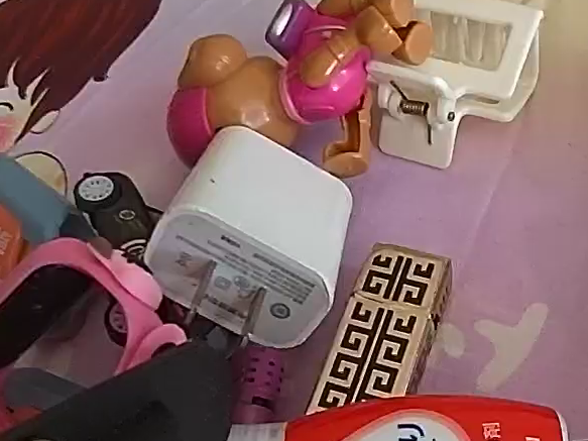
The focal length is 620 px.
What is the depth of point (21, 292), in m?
0.127
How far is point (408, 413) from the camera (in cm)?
10.9
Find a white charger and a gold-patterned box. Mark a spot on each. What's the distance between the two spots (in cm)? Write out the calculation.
White charger: pixel (257, 220), depth ≈ 13.1 cm
Gold-patterned box: pixel (381, 348), depth ≈ 13.8 cm
Gap across the image ≈ 3.9 cm
Depth gap = 13.8 - 13.1 = 0.7 cm
Distance = √(gap across the image² + depth gap²) = √(3.9² + 0.7²) = 4.0 cm
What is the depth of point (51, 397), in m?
0.142
